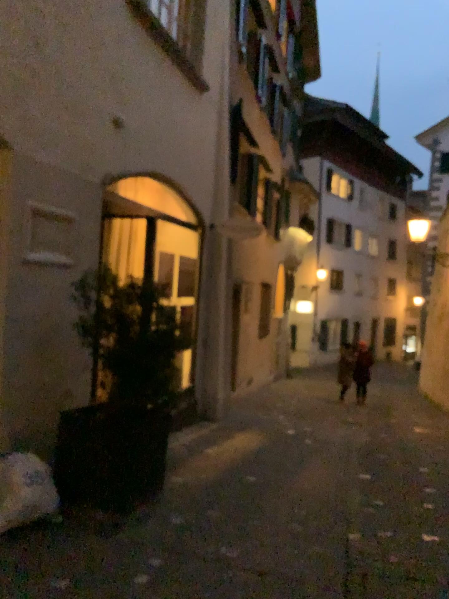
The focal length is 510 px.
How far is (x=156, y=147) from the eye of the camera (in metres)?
4.85

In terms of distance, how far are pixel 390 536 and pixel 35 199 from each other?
10.7ft

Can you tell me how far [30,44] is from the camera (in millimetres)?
3145

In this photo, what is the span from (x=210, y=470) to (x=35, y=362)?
1867 mm

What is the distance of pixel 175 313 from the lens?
3.89 m

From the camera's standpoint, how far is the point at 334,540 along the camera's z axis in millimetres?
3291

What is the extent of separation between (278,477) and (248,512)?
3.11 ft

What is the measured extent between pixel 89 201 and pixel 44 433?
1764 millimetres

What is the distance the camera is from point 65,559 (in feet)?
8.81

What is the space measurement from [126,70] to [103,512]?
3486mm

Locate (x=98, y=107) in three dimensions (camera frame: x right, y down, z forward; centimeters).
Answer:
(-98, -145, 397)

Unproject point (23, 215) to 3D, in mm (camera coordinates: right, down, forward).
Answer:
(-1264, -490, 3195)

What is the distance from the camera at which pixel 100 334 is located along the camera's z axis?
3.59 metres

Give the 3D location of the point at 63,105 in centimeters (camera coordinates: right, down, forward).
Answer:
(-112, -130, 352)

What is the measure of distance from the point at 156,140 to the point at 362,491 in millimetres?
3683

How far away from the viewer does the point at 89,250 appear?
3984 mm

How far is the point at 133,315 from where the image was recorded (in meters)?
3.55

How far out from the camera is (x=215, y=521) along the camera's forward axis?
3.36 metres
